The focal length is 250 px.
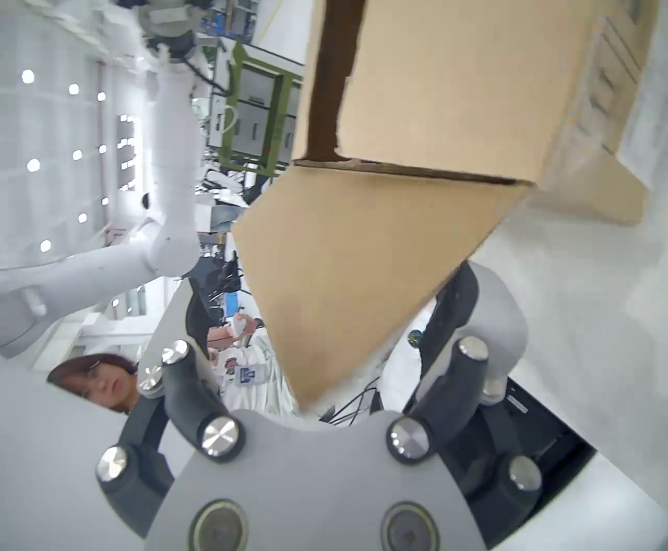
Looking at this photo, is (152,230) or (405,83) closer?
(405,83)

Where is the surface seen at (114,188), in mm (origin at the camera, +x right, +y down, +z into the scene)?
(-4976, -1854, 5745)

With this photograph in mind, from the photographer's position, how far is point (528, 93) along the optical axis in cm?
8.4

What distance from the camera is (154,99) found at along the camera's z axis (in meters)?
0.347

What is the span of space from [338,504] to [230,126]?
2.027m

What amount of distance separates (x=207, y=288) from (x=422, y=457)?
3.935 meters

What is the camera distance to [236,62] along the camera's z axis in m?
1.385

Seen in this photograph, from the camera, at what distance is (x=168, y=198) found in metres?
0.422

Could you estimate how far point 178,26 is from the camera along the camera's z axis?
26.1 cm

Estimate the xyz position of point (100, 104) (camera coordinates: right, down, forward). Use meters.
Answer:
(-4.950, -3.612, 5.151)

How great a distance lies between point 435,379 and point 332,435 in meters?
0.035

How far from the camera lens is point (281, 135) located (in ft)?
5.308

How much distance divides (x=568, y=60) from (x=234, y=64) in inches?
72.66

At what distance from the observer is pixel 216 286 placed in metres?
3.571

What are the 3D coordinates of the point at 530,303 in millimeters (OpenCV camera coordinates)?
(195, 36, 220)

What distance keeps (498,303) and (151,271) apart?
21.57 inches

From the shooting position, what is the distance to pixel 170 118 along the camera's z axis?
1.172ft

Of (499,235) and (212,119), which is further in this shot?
(212,119)

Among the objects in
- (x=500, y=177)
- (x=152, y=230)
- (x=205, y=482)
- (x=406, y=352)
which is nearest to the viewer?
(x=205, y=482)

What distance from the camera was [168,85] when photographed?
334 millimetres

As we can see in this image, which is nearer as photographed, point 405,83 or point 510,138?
point 510,138

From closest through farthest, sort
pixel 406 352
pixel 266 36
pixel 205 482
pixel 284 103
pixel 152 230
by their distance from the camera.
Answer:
pixel 205 482
pixel 152 230
pixel 406 352
pixel 284 103
pixel 266 36
